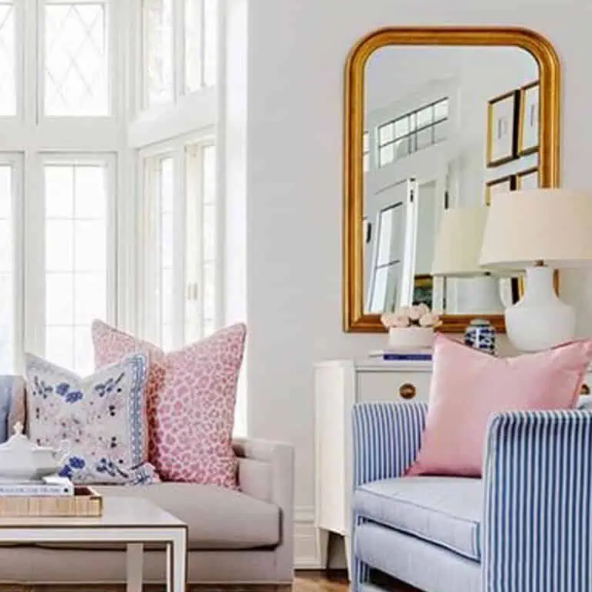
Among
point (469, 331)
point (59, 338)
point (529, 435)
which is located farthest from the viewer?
point (59, 338)

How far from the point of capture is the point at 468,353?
632cm

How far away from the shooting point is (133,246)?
33.7 ft

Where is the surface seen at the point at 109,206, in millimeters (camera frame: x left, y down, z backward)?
(839, -402, -10284)

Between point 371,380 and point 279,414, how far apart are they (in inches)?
29.5

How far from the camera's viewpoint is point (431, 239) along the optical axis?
885 cm

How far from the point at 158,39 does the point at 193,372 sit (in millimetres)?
3432

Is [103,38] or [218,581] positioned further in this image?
[103,38]

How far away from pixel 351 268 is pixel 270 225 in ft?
1.15

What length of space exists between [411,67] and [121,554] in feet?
10.7

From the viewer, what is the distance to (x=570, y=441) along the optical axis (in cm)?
486

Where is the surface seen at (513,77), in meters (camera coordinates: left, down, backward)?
(-0.85, -0.85, -8.92)

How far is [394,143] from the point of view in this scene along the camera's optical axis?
8791 mm

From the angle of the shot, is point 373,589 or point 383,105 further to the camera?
point 383,105

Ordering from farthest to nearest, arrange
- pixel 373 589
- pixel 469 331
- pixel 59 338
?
pixel 59 338, pixel 469 331, pixel 373 589

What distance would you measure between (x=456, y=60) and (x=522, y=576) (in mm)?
4393

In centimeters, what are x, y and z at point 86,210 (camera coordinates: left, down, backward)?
(94, -38, -1028)

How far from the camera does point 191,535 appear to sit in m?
6.31

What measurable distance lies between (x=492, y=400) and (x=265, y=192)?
285 centimetres

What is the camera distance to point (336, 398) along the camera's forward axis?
824 centimetres

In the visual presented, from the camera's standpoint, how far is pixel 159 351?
7180mm

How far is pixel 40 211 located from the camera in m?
10.2

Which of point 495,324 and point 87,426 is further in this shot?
point 495,324
